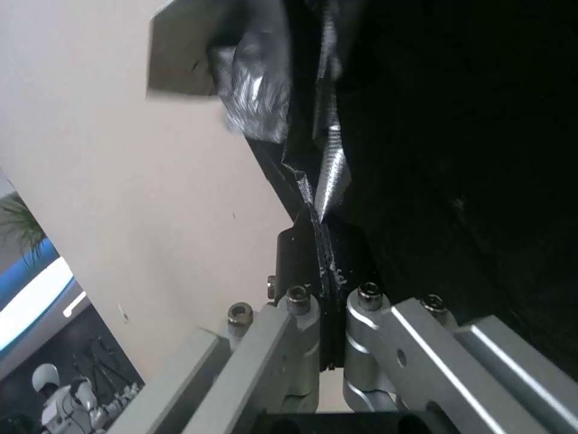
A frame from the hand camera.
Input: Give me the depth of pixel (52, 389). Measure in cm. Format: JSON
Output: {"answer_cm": 203.8}
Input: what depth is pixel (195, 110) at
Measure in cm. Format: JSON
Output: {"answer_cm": 43.6}
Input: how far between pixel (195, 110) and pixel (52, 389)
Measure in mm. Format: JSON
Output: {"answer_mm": 2447}
